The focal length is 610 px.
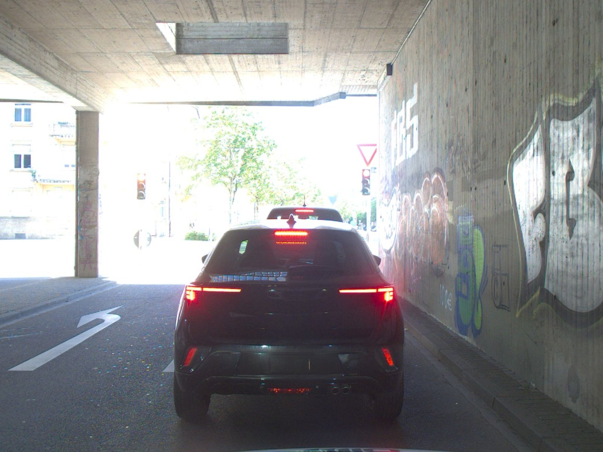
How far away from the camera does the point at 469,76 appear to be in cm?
766

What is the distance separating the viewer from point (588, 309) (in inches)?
178

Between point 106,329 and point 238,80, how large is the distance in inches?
312

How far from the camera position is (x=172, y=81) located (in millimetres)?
14933

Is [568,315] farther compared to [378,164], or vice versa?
[378,164]

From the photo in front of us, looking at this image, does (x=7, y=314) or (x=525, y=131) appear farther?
(x=7, y=314)

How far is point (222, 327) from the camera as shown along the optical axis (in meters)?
4.32

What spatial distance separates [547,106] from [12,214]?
48.9m

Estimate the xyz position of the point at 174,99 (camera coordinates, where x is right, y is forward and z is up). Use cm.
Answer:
(-354, 1703, 337)

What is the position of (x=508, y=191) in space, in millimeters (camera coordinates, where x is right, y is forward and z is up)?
(2168, 6323, 348)

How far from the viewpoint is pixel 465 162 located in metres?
7.86

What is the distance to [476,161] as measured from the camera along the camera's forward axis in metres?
7.36

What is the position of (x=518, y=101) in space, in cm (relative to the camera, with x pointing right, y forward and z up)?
(214, 593, 117)

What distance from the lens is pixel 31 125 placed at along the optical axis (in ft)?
156

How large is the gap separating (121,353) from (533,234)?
4.74 meters

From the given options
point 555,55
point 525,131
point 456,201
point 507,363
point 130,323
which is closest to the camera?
point 555,55

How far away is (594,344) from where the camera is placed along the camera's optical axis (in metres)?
4.45

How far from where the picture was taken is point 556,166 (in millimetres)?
5126

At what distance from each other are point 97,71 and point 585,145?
11.7 m

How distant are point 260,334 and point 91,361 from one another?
3202 millimetres

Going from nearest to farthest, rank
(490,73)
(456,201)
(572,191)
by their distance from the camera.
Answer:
(572,191), (490,73), (456,201)

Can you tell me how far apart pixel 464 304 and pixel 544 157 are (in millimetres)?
2939

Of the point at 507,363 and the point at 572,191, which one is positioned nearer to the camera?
the point at 572,191
